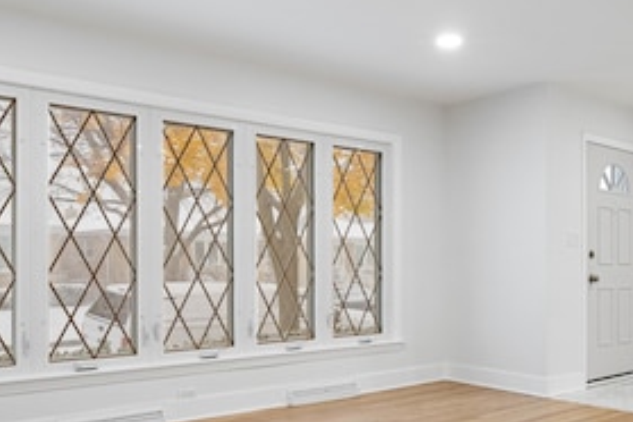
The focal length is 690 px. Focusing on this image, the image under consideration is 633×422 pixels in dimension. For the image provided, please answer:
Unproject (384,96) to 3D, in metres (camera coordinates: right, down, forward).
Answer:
(0.59, -0.93, 5.72)

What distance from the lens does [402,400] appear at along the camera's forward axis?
198 inches

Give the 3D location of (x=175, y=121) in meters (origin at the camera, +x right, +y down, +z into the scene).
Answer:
(-0.90, -0.57, 4.70)

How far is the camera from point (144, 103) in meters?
4.51

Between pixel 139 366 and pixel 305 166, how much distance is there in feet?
6.31

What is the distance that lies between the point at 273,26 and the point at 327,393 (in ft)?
8.59

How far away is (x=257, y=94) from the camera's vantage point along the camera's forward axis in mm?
5000

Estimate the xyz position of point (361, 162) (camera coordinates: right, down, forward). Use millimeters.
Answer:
(396, -390, 5687)

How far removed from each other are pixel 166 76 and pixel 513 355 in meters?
3.33

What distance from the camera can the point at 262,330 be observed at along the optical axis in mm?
4986

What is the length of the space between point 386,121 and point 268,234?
1443 mm

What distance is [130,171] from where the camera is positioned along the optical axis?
4.50m

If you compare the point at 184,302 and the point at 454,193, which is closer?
the point at 184,302

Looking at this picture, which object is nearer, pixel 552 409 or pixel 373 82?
pixel 552 409

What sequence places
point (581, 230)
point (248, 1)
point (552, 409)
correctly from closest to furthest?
point (248, 1), point (552, 409), point (581, 230)

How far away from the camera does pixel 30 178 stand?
4124 millimetres

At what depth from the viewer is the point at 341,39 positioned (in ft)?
14.5

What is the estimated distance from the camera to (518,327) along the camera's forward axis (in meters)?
5.32

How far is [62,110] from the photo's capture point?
4322 mm

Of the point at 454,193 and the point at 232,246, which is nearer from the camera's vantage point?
the point at 232,246

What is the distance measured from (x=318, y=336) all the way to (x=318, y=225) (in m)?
0.85

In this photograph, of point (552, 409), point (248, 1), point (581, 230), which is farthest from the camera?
point (581, 230)

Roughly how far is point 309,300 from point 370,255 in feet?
2.39
